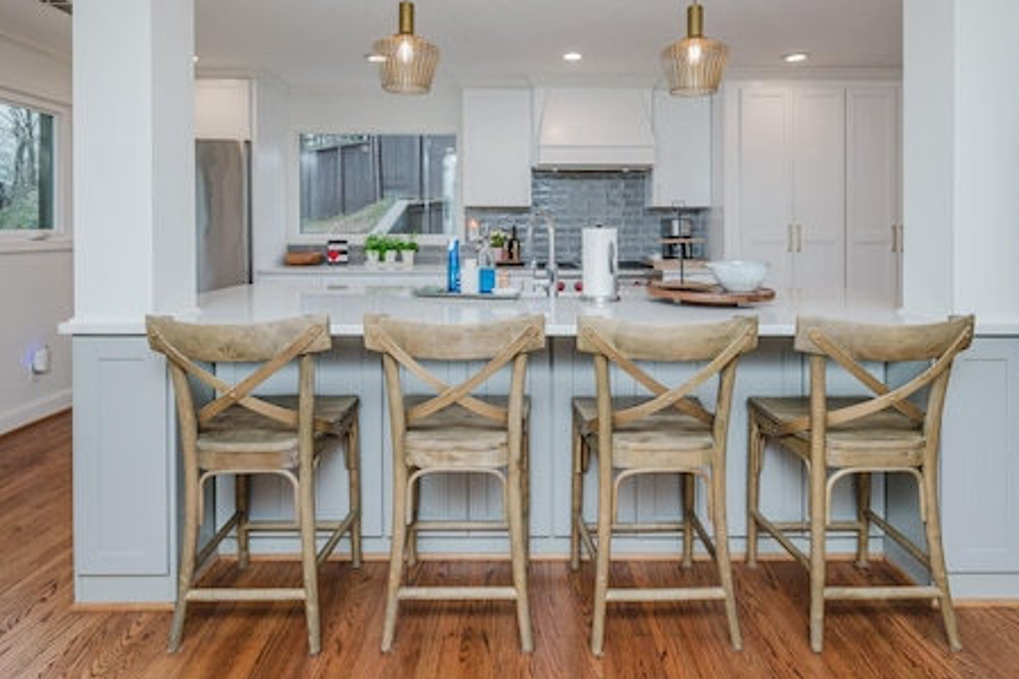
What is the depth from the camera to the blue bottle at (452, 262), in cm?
316.0
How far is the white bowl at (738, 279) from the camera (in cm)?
270.1
